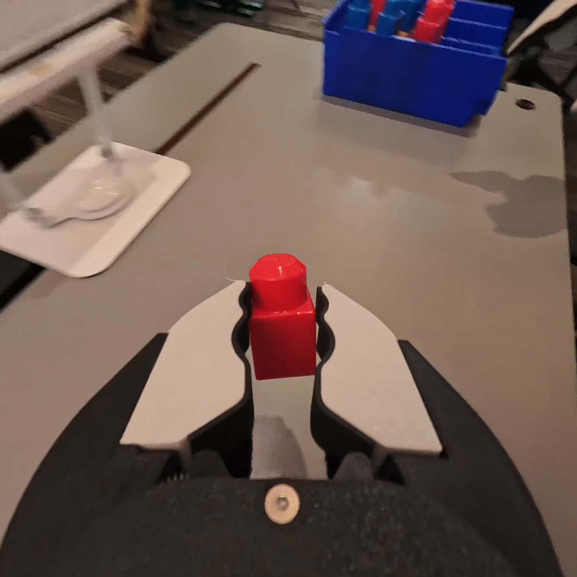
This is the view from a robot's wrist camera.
Query: Roughly how far is the point at x=190, y=543 from the point at x=301, y=189 in the actual scene (inches)?
Result: ~16.7 inches
Query: Which has the lower depth value, the point at x=190, y=543 or the point at x=109, y=359?
Result: the point at x=190, y=543
Query: What's the camera depth reading for the point at x=191, y=23 (inches)?
Result: ~101.8 inches
Query: Find the distance between the point at x=301, y=189 and the camera. In inches, please.
Result: ~16.7 inches
Query: How far is the point at x=103, y=240 from me, looking through this camera (inches)?
Result: ~14.0 inches
Query: is the point at x=431, y=62 further away than 40 inches from cam
True or false?
Result: false
Query: What's the distance from my viewpoint to the point at x=411, y=260 (inches)?
Result: ~14.2 inches
